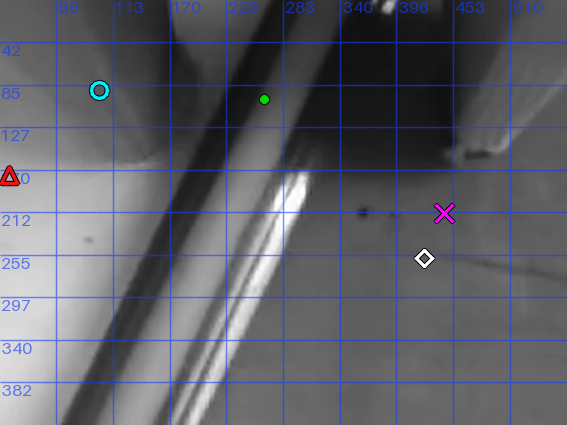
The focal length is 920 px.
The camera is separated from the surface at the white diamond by 0.119m.
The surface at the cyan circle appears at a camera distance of 0.098m.
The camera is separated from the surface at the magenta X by 0.121m.
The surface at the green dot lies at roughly 0.114m from the camera.
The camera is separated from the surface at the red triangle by 0.124m.
